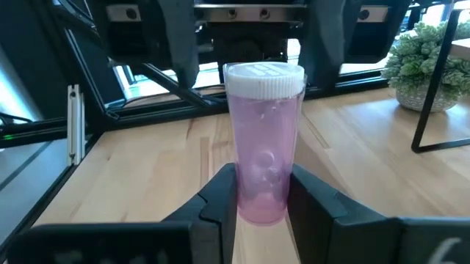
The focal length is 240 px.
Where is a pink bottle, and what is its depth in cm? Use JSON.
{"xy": [265, 84], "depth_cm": 7.2}
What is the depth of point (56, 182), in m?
0.37
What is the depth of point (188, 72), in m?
0.11
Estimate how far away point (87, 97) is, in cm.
45.6
